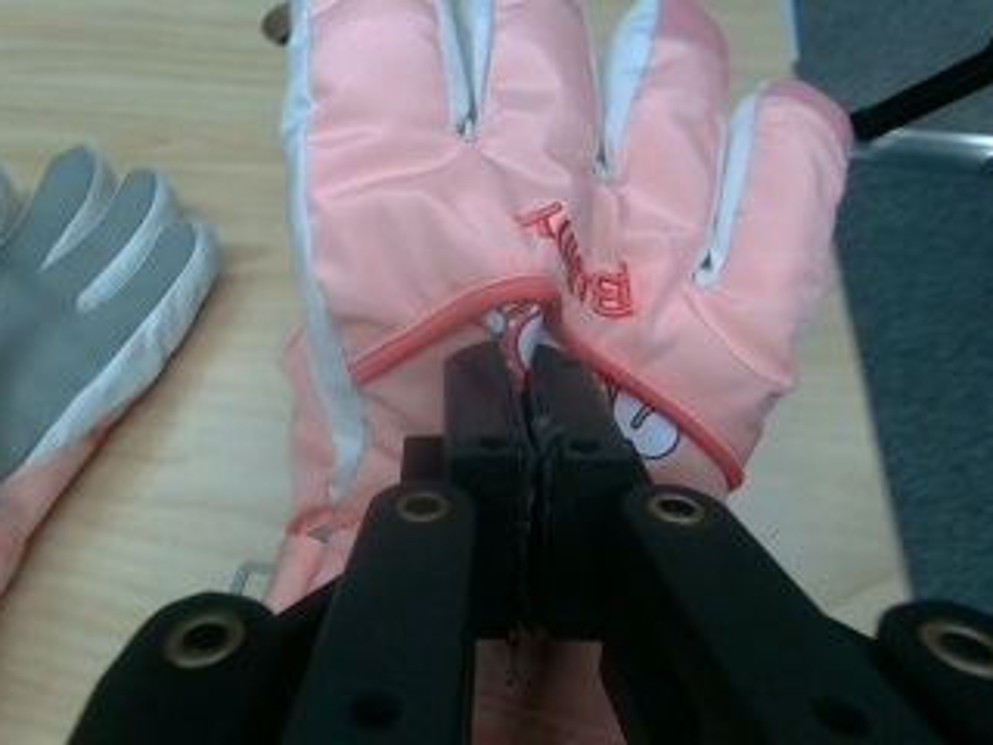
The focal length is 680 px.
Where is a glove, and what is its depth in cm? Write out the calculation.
Location: (491, 203)
Edge pixels: (305, 298), (808, 314)
Size in the image = √((808 - 305)² + (314 - 298)²) = 503 px
Real size ≈ 9.3 cm
Distance = focal length · real size / size in the image = 680 · 9.3 / 503 = 12.6 cm
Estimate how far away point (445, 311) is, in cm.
11.3
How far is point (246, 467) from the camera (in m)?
0.22
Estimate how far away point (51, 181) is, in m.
0.26
